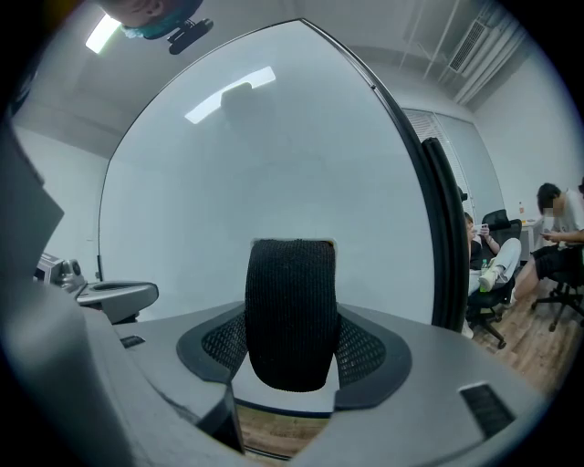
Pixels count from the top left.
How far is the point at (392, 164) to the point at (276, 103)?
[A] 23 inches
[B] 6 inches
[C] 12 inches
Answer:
B
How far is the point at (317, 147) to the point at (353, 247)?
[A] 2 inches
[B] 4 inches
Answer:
B
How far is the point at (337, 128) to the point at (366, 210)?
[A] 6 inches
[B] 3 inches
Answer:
B
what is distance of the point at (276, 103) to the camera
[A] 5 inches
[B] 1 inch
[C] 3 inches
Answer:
A
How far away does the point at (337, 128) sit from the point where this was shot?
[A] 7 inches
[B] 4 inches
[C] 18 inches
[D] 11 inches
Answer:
B
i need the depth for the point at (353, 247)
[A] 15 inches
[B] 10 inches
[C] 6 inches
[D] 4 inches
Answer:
D
